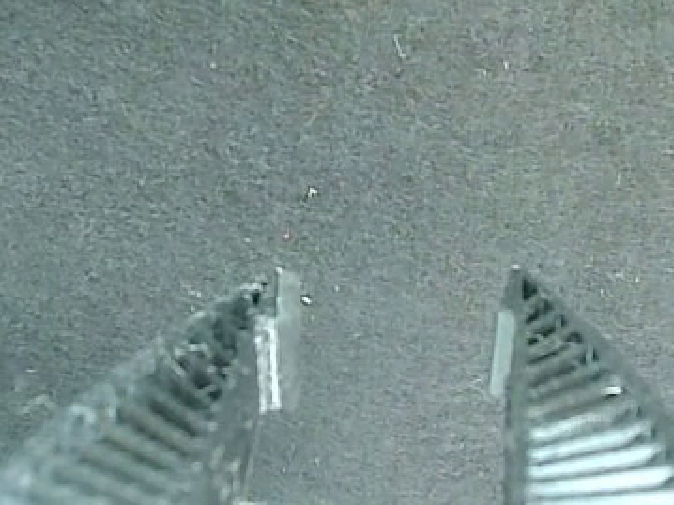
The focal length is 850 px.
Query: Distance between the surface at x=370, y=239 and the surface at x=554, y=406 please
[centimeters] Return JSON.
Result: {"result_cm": 9.3}
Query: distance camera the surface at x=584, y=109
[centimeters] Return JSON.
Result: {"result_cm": 18.1}
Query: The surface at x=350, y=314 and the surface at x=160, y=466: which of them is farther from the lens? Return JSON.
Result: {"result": "surface at x=350, y=314"}
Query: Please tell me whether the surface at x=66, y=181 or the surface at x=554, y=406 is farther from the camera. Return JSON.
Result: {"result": "surface at x=66, y=181"}
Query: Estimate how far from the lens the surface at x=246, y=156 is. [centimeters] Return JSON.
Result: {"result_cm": 18.1}
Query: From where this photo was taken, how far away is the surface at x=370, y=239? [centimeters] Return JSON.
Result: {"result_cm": 19.0}
